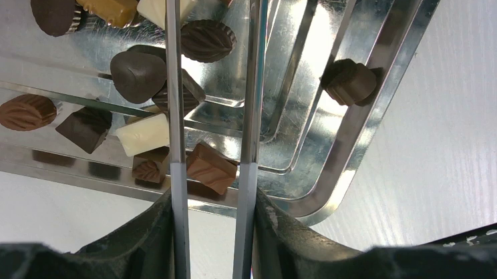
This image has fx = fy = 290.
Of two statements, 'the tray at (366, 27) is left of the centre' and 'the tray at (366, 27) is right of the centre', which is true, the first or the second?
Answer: the second
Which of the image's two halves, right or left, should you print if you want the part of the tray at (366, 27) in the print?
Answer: right
